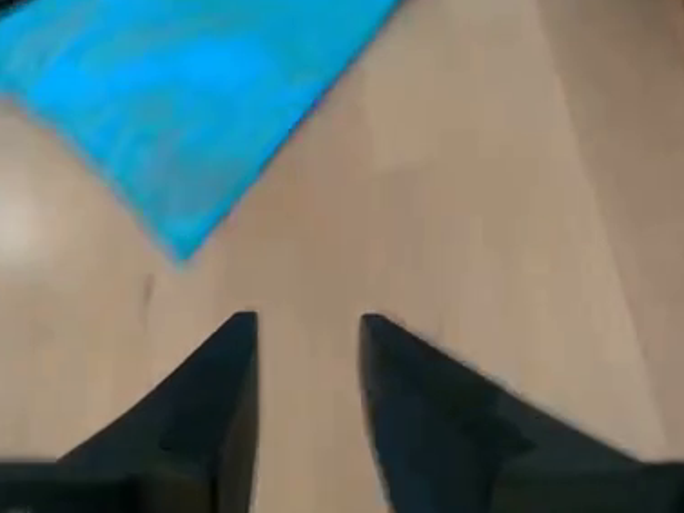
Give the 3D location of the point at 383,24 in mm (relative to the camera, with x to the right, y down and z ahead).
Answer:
(23, -132, 341)

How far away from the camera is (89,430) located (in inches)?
12.63

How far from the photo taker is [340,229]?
30.9 cm

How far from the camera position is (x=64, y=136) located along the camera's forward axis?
1.336 ft

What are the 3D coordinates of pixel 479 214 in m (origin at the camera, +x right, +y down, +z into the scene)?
(0.063, -0.020, 0.287)

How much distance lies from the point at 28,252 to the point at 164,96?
145 millimetres

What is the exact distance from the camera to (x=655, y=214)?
0.263 metres

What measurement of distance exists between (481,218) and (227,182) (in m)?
0.144

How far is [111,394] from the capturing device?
0.323 metres

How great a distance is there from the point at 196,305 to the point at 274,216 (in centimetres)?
6.6

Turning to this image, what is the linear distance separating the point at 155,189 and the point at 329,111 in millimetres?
118

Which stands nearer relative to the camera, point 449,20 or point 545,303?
point 545,303

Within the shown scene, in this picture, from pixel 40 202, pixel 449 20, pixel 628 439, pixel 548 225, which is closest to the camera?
pixel 628 439

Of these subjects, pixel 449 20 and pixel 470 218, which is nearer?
pixel 470 218

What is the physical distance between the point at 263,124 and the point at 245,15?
0.083 metres

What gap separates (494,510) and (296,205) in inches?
10.49

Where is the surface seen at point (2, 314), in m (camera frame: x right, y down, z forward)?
(-0.231, 0.040, 0.372)

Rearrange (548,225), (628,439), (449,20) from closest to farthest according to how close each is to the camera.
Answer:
1. (628,439)
2. (548,225)
3. (449,20)

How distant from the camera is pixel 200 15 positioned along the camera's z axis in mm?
382

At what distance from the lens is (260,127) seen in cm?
34.1

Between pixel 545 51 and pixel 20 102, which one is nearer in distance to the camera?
pixel 545 51

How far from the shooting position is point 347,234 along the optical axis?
1.006 ft

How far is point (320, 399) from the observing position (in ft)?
0.931
